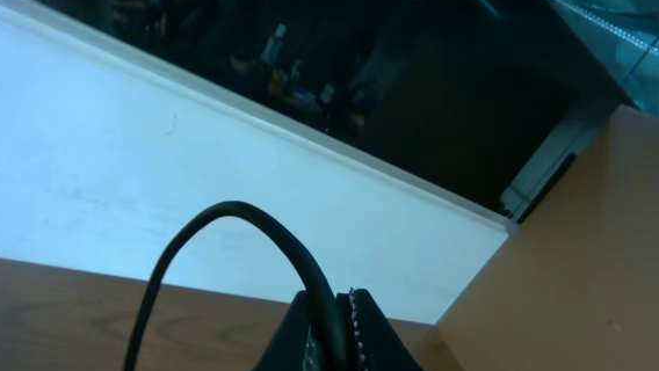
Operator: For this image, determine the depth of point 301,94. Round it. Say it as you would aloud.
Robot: Seventy-nine centimetres
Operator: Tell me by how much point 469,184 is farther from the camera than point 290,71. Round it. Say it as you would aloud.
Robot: Twenty-nine centimetres
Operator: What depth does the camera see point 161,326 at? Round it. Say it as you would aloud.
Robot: Sixty-three centimetres
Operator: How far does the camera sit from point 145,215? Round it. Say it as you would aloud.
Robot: Sixty-two centimetres
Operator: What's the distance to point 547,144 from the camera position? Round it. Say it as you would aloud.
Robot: One hundred three centimetres
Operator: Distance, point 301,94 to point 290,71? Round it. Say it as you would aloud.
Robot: Five centimetres
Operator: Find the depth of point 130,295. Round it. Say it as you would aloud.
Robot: Sixty-five centimetres
